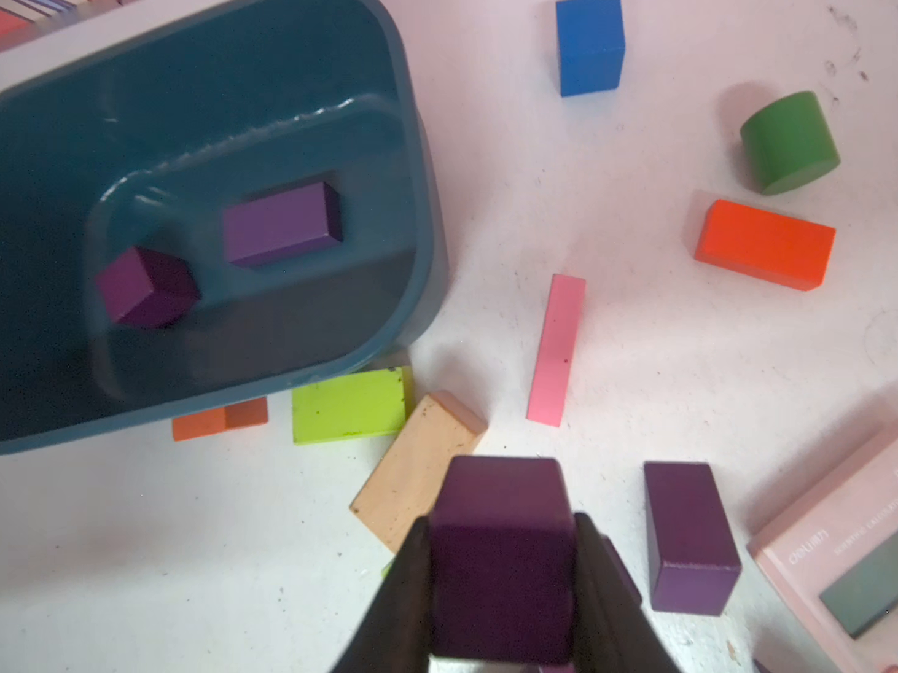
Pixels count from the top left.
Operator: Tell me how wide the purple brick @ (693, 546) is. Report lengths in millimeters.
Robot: 33 mm
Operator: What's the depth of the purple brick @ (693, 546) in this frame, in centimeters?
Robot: 16.2 cm
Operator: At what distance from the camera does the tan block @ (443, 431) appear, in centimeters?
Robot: 18.2 cm
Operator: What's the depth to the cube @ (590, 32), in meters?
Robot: 0.194 m
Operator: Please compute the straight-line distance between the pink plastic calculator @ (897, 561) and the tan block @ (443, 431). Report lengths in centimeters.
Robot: 18.4 cm
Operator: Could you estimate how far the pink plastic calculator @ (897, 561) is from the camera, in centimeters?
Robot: 15.8 cm
